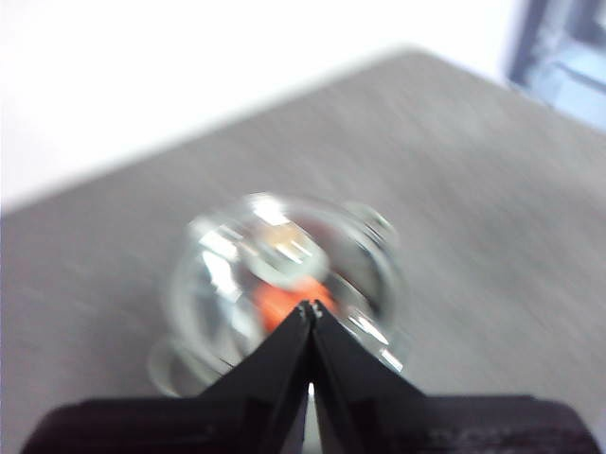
[INFO] the point at (7, 171) farther than the pumpkin near (279, 303) by: 0.251 m.
[INFO] 3D dist the pot near (283, 284) to the point at (561, 297): 0.413 m.
[INFO] farther from camera (the pot near (283, 284) vs the point at (429, 301)): The point at (429, 301).
[INFO] the pumpkin near (279, 303) to the point at (503, 255) straight line: 0.380 m.
